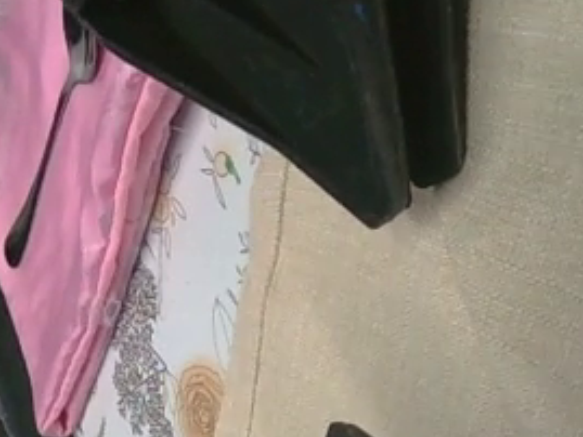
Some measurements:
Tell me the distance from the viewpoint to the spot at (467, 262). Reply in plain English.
The depth is 7.8 in.

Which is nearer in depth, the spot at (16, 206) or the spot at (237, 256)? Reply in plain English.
The spot at (237, 256) is closest.

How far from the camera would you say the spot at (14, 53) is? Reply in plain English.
15.2 in from the camera.

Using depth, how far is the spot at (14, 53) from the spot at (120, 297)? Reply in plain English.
Roughly 5.3 in in a straight line.

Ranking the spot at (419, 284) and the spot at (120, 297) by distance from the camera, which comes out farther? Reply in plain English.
Looks like the spot at (120, 297).

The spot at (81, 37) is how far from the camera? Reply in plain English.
12.7 in, roughly.

